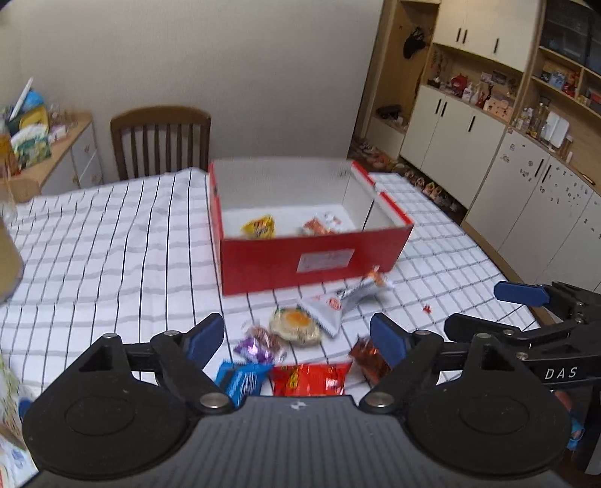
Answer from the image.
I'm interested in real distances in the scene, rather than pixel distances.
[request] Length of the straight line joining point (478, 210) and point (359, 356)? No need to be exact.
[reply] 85 inches
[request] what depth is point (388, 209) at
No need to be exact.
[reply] 17 inches
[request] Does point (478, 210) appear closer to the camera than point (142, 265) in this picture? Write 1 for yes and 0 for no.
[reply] 0
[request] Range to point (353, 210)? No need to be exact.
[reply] 21 inches
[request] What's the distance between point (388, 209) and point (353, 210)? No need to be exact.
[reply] 5 inches
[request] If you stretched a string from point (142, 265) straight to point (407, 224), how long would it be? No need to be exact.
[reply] 16 inches
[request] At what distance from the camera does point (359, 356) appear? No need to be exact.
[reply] 11 inches
